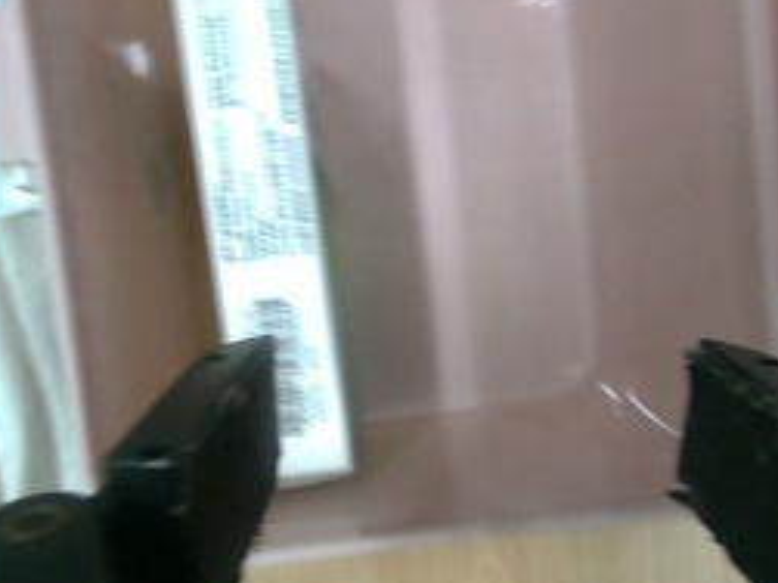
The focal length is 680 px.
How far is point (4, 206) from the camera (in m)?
0.275
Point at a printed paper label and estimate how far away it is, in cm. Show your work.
Pixel: (258, 203)
Edges: (209, 240), (320, 224)
Apparent size = sqrt((320 - 209)**2 + (240 - 224)**2) = 112 px
Actual size ~ 2.9 cm
Depth = focal length * actual size / apparent size = 680 * 2.9 / 112 = 17.6 cm
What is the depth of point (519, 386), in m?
0.275
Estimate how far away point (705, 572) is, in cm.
28.5
